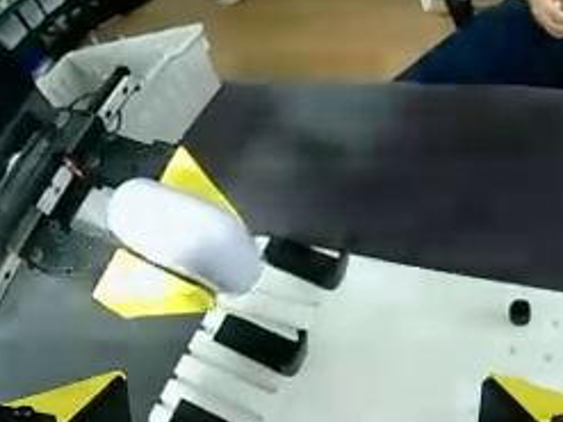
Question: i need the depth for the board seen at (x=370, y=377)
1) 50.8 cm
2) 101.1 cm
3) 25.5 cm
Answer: 3) 25.5 cm

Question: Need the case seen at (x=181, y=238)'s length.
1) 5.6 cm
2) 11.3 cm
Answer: 1) 5.6 cm

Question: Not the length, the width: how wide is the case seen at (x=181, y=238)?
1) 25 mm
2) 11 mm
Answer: 1) 25 mm

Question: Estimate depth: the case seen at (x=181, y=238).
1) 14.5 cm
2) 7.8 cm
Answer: 1) 14.5 cm

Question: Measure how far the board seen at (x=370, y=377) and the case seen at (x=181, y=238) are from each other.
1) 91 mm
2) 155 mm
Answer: 2) 155 mm

